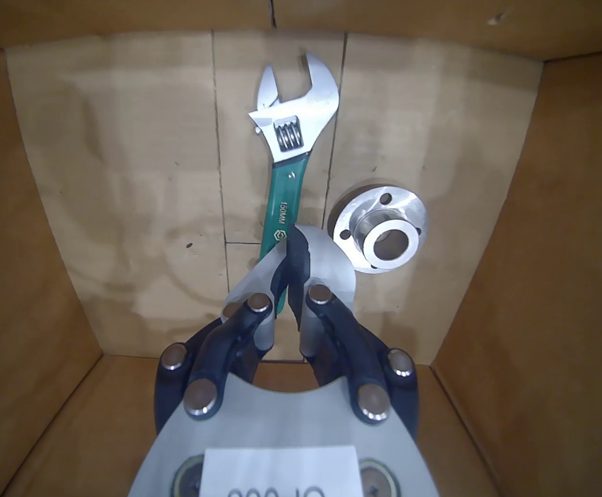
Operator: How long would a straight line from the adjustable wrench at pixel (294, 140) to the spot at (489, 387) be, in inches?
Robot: 8.1 in
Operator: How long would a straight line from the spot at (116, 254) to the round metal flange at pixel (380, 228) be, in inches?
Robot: 6.5 in
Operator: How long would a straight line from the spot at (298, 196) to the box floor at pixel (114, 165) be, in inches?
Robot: 4.2 in
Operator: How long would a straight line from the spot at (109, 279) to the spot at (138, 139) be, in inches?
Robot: 3.9 in
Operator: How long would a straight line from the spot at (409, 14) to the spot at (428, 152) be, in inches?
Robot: 2.6 in
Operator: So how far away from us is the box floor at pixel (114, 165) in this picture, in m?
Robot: 0.120 m
